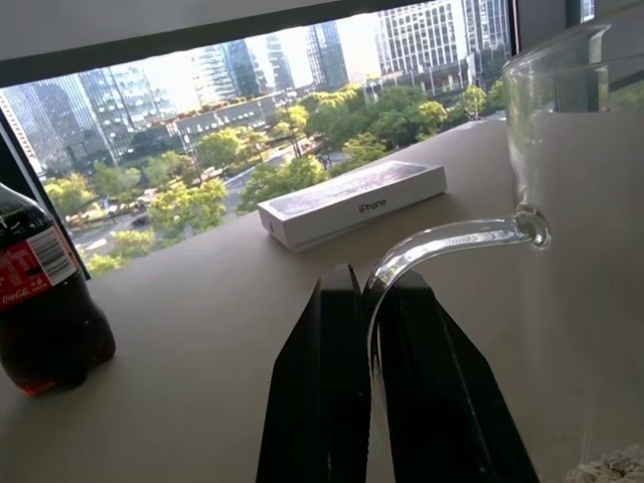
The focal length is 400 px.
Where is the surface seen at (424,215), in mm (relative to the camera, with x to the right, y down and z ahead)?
(88, -26, 359)

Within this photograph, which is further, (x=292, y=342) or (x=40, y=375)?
(x=40, y=375)

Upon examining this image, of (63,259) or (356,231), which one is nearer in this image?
(63,259)

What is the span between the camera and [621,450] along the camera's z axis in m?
0.118

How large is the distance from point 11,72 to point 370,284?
0.579 meters

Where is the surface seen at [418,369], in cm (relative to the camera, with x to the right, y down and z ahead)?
(1.5, 2.0, 6.3)

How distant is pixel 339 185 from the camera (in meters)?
0.428

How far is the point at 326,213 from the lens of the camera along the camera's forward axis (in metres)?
0.369

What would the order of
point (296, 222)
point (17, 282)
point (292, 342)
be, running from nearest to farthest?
point (292, 342) → point (17, 282) → point (296, 222)

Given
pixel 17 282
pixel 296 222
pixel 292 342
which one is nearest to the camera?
pixel 292 342

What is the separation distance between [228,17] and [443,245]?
0.655 m

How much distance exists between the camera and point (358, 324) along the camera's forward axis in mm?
70

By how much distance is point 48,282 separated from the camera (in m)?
0.220

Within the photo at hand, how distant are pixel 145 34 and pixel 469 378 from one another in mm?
626

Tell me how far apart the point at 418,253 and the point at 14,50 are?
59.0 cm

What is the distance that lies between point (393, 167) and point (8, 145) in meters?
0.489

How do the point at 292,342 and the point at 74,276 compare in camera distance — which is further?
the point at 74,276

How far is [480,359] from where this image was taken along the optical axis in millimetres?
67

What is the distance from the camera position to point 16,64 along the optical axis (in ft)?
1.522

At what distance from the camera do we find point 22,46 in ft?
1.531

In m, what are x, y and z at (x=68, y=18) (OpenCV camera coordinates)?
(-0.321, -0.282, 0.487)

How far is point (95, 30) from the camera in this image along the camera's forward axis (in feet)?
1.650
